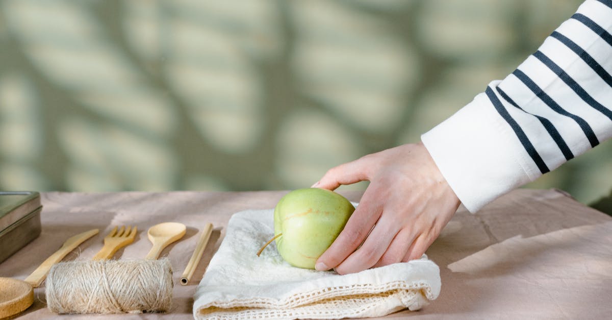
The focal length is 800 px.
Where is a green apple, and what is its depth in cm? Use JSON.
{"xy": [308, 224], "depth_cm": 74.6}
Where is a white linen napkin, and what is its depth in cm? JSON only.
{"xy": [302, 286], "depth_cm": 69.5}
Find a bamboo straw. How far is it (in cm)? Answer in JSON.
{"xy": [196, 254], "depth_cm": 81.6}
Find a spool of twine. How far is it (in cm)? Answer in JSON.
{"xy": [109, 287], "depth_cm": 68.4}
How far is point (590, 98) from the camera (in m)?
0.75
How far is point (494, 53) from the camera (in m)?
1.11
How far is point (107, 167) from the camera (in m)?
1.15
